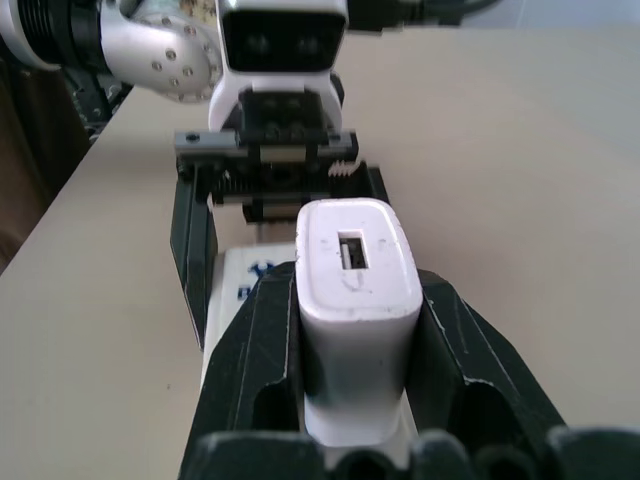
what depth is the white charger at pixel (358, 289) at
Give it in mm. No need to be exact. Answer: Its depth is about 72 mm.
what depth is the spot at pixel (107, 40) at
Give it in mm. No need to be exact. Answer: Its depth is about 225 mm.
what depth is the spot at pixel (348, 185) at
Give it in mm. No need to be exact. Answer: Its depth is about 185 mm.
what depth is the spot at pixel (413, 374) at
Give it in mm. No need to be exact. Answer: Its depth is about 77 mm.
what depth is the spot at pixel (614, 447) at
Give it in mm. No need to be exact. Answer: Its depth is about 47 mm.
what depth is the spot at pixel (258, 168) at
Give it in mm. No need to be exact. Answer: Its depth is about 173 mm.
